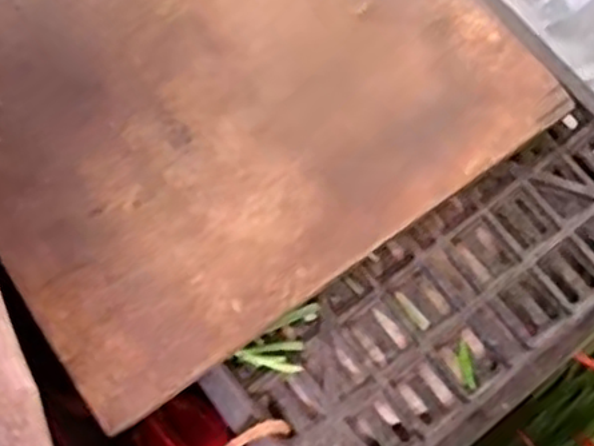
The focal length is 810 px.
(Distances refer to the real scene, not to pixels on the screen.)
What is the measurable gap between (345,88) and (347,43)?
0.034 m

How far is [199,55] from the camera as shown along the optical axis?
0.533m

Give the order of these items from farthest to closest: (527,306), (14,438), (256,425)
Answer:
(527,306)
(256,425)
(14,438)

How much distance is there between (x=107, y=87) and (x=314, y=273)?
18.3cm

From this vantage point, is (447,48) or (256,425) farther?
(447,48)

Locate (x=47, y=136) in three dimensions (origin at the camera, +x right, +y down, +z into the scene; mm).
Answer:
(-159, -55, 509)

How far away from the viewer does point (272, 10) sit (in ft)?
1.809

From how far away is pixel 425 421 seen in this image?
0.501 m

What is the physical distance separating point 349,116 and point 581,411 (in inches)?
10.84

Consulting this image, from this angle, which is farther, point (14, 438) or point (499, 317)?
point (499, 317)

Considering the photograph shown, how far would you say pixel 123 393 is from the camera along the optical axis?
1.536ft

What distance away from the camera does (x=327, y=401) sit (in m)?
0.500

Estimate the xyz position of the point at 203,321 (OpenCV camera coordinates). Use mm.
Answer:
(-56, 58, 483)

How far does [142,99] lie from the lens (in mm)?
525

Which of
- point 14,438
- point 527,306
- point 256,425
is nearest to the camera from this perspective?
point 14,438

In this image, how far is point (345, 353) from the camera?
0.505 metres

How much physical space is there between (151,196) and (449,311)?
0.200 meters

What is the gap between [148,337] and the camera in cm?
47.9

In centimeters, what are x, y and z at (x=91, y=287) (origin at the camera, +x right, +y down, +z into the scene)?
(-12.3, 3.9, 48.3)

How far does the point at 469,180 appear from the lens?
52.5 centimetres

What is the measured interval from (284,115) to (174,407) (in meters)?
0.226

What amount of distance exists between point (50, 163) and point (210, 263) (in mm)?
120
